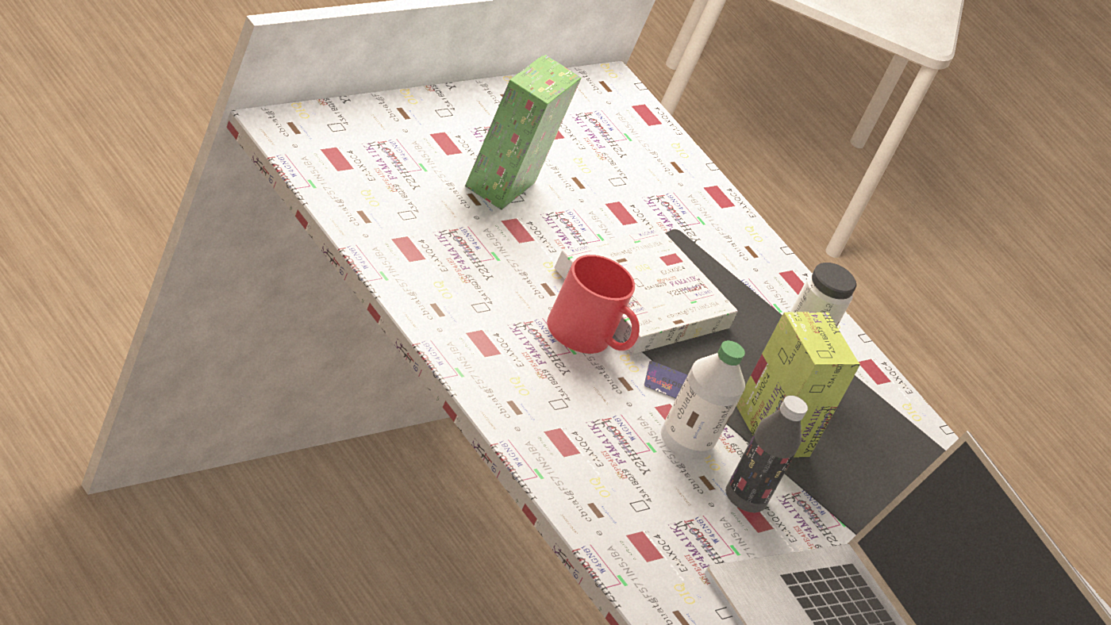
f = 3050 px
Kindly provide the distance between the bottle located at (705, 403) and the mug located at (593, 305). Tell me briefly.
Answer:
About 0.7 ft apart.
How far does the camera sit from the box located at (522, 131)? Tell me briefly.
Answer:
Roughly 12.8 ft from the viewpoint.
What's the range from the camera to the bottle located at (705, 403)? Tell me briefly.
Answer:
Around 12.1 ft.
Along the viewing direction, how far away is the mug located at (593, 305)? Tell me briefly.
Answer:
It's about 12.4 ft away.
Which one's further back, the surface at (832, 162) or the surface at (818, 573)? Tell me briefly.
Answer:
The surface at (832, 162) is further away.
How far away from the viewer does the surface at (573, 309) sit? Tell me briefly.
Answer:
12.4 ft, roughly.
What is the distance between the camera and the surface at (730, 317)? Tell me briefly.
Answer:
It's roughly 12.9 ft from the lens.
So how far away from us is the surface at (819, 383) in this picture? Tell me briefly.
Answer:
Estimated at 12.2 ft.
